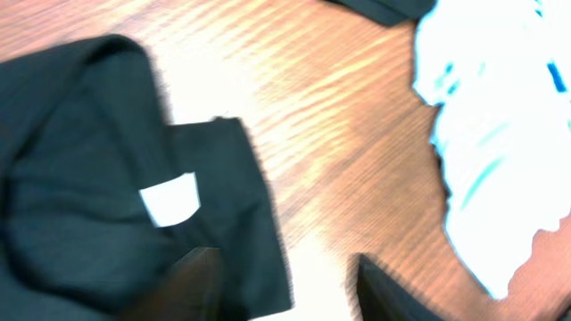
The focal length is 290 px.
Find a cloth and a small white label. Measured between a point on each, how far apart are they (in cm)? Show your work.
Cloth: pixel (92, 148), depth ≈ 15.4 cm
Small white label: pixel (171, 200), depth ≈ 17.8 cm
Offset in the image plane ≈ 4.5 cm
Depth offset = 17.8 − 15.4 = 2.4 cm
Distance = √(offset in the image plane² + depth offset²) = √(4.5² + 2.4²) = 5.1 cm
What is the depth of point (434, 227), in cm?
28.5
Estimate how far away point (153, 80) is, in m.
0.162
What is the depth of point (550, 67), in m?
0.321
